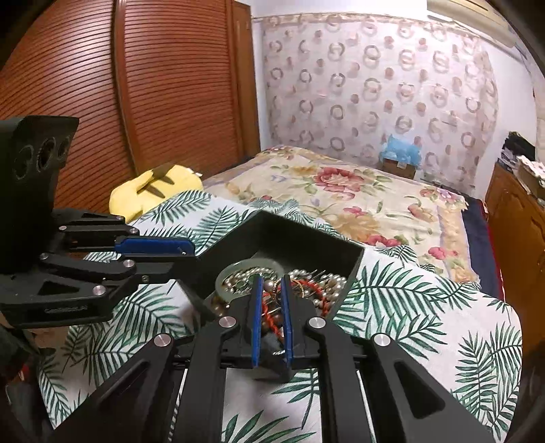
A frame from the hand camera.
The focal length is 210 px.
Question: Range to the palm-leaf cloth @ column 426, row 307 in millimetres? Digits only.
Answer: 175

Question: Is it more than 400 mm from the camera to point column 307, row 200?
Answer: Yes

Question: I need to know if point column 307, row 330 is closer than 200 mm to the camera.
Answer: Yes

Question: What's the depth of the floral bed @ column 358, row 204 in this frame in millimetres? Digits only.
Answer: 866

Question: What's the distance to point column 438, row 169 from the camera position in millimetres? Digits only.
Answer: 1375

